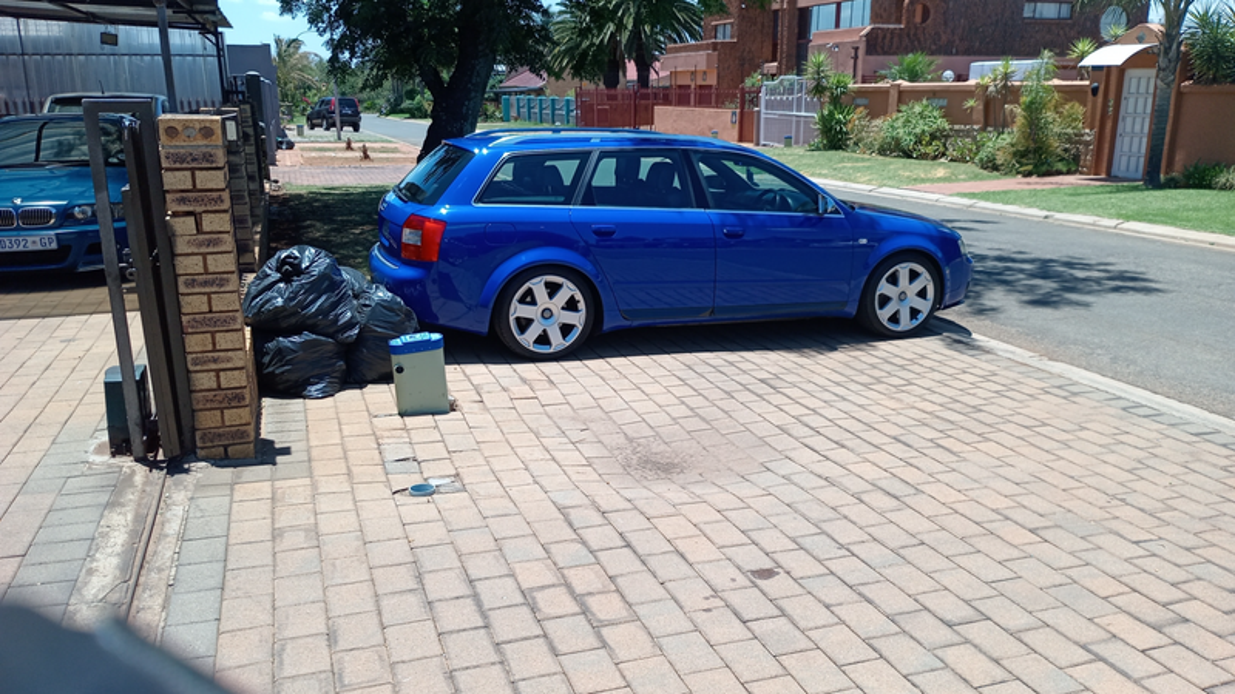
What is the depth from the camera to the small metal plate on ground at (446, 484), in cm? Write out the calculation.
Opposite edges: (429, 483), (461, 482)
Physical span across the view ~ 16.0 cm
Span in pixels = sqrt((461 - 429)**2 + (483 - 482)**2) = 32 px
Focal length ~ 1000 px
Distance from the camera = focal length * physical span / span in pixels = 1000 * 16.0 / 32 = 500.0 cm
